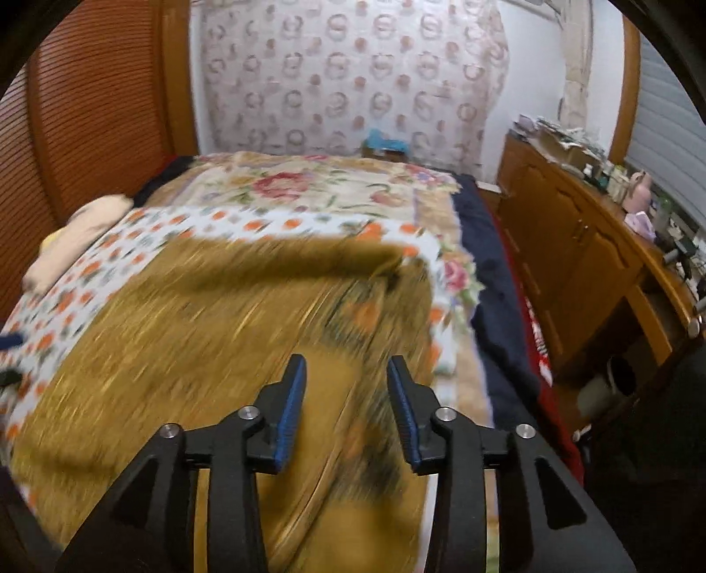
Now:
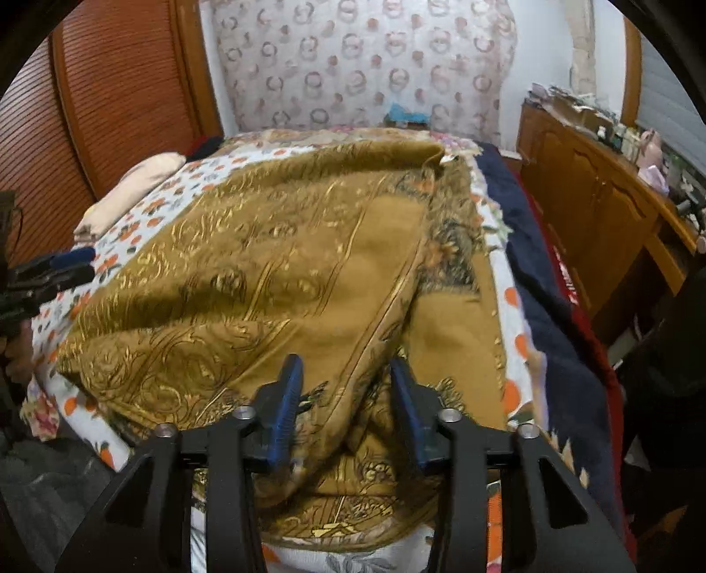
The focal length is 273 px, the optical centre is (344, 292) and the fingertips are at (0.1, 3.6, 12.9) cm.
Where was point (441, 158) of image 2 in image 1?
[398, 264]
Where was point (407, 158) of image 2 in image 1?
[352, 265]
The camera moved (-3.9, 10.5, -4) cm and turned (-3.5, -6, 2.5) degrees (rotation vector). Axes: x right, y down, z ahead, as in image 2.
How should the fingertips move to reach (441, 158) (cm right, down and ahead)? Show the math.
Same point in image 1: (398, 264)
Lens distortion: too large to triangulate
Estimated depth ~ 25.1 cm
Right of the camera ~ 10.3 cm
Down from the camera ~ -14.2 cm
Offset = (right, down, depth) - fingertips = (10.3, -14.2, 25.1) - (0.1, 3.6, 12.9) = (10.2, -17.8, 12.2) cm
Between the fingers? no
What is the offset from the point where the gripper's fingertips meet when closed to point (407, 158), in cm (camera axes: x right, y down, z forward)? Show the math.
Same point in image 1: (352, 265)
Lens distortion: too large to triangulate
Estimated depth ~ 25.4 cm
Right of the camera ~ 6.5 cm
Down from the camera ~ -13.9 cm
Offset = (right, down, depth) - fingertips = (6.5, -13.9, 25.4) - (0.1, 3.6, 12.9) = (6.4, -17.5, 12.5) cm
Between the fingers? no
